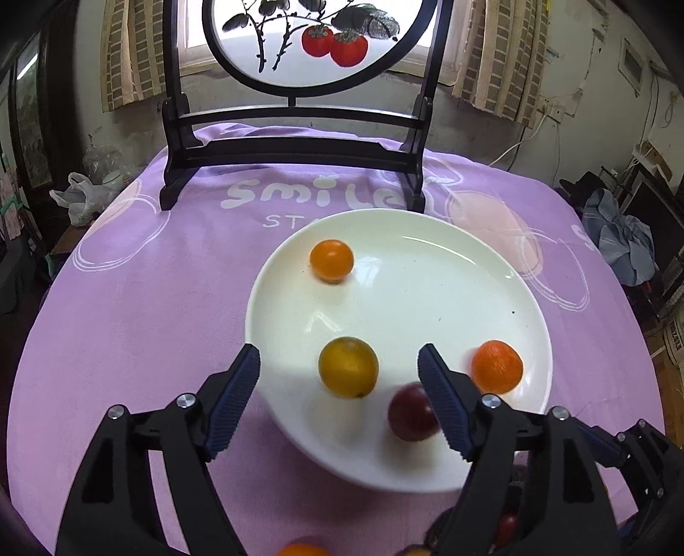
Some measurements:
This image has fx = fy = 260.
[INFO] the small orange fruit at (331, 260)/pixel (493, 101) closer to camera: The small orange fruit at (331, 260)
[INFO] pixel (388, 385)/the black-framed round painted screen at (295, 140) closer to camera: Pixel (388, 385)
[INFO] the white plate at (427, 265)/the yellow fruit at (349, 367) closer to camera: The yellow fruit
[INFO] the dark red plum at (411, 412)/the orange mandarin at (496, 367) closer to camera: The dark red plum
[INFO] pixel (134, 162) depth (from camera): 32.1 in
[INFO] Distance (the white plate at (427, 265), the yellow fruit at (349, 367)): 5.8 in
